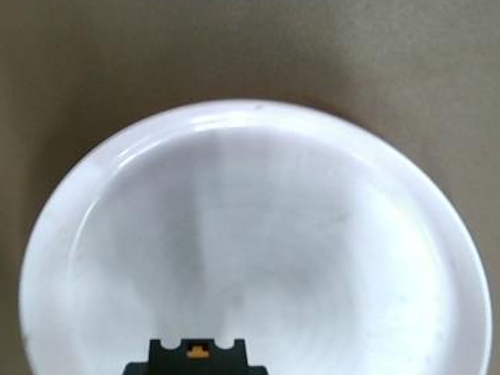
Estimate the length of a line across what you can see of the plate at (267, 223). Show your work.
Real size ≈ 17.7 cm
Edge pixels: (28, 245), (488, 291)
Size in pixels = √((488 − 28)² + (291 − 245)²) = 462 px
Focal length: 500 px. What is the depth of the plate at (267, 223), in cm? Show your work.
Depth = focal length × real size ÷ size in pixels = 500 × 17.7 ÷ 462 = 19.2 cm
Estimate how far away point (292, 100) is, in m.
0.187
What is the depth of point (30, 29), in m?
0.191
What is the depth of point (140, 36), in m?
0.187
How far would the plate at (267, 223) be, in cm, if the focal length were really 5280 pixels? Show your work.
Depth = focal length × real size ÷ size in pixels = 5280 × 17.7 ÷ 462 = 202.3 cm
